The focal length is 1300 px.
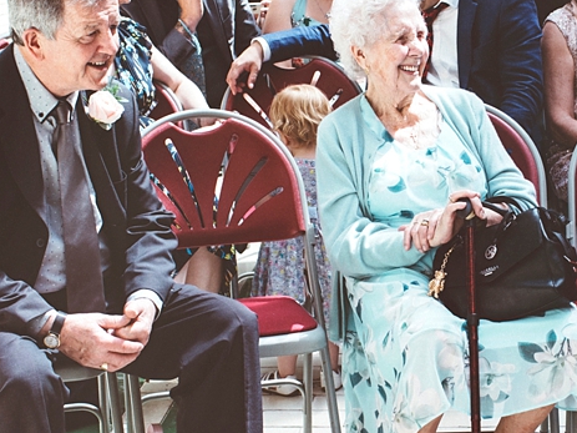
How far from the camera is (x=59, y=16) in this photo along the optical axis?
2984 mm

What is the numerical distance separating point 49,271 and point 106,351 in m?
0.27

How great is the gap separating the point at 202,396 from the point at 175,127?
2.75 feet

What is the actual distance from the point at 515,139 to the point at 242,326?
1052mm

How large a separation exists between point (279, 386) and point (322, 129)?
4.33 ft

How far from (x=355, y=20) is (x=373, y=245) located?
1.85 feet

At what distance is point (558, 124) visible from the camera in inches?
166

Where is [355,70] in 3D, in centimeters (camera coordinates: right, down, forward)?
(18, -38, 340)

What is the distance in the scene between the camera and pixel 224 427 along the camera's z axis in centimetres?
310

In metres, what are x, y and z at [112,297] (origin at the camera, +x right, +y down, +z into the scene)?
(-0.43, 0.20, 3.29)

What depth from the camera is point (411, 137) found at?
10.9 ft

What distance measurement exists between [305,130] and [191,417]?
4.74 feet

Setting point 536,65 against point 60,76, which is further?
point 536,65

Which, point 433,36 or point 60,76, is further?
point 433,36

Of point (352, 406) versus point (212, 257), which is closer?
point (352, 406)

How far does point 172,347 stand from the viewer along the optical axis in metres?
3.17

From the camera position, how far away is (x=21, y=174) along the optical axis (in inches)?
120

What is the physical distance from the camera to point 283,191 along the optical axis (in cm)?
359

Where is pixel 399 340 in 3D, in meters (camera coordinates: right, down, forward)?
(0.26, 0.29, 3.08)

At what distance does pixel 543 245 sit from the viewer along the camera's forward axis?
3.11 m

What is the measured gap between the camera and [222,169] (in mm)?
3620
